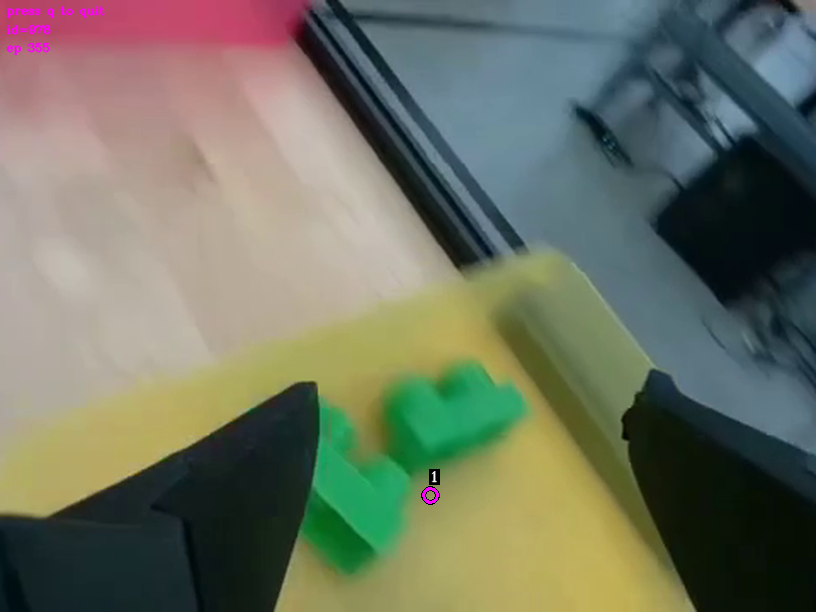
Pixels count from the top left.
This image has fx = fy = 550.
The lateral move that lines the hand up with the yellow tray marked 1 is 0.5 centimeters to the left.
